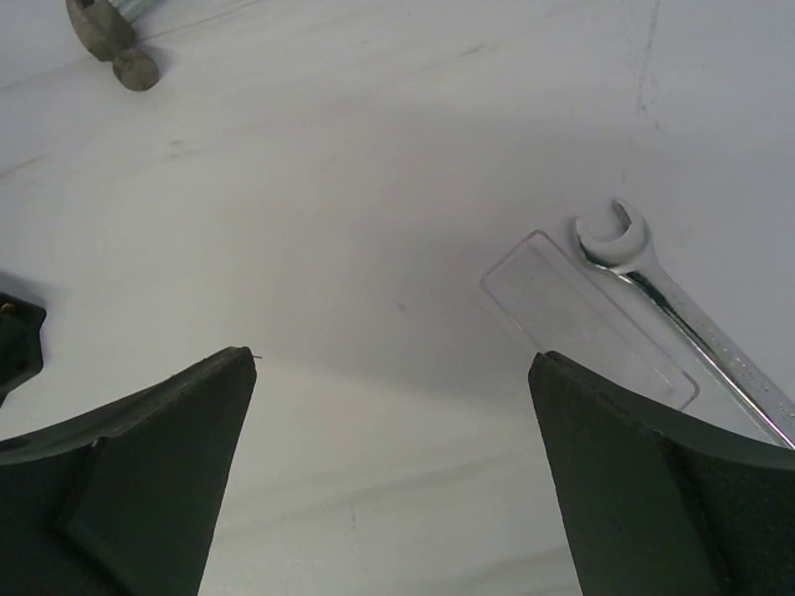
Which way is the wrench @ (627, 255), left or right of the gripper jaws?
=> Right
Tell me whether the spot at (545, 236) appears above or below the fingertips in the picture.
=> Above
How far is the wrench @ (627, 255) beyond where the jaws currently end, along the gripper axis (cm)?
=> 7.6cm
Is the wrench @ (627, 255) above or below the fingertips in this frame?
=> Above
